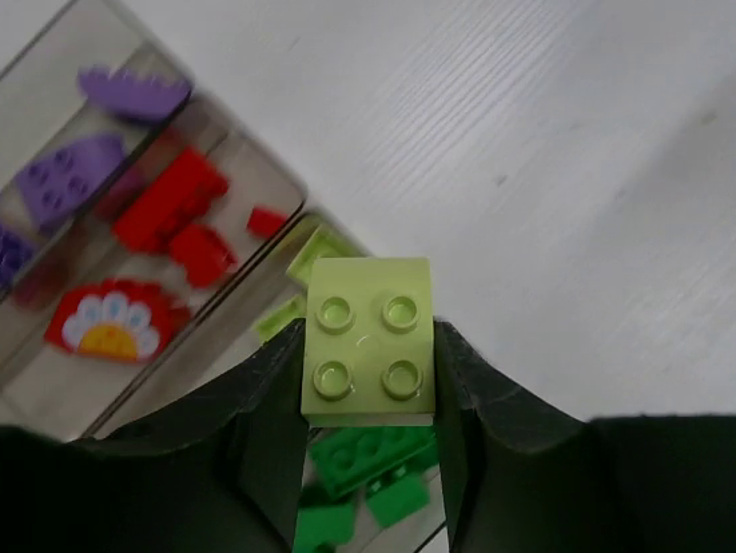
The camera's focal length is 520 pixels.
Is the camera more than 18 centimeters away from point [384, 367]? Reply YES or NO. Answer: NO
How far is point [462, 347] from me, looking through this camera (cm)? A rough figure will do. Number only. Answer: 12
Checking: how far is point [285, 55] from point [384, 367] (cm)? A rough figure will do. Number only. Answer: 25
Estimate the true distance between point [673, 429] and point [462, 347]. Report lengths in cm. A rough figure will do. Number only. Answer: 8
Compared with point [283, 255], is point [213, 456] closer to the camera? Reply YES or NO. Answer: YES
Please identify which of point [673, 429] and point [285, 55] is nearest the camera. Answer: point [673, 429]
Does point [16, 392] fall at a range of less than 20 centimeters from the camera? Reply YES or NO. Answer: NO
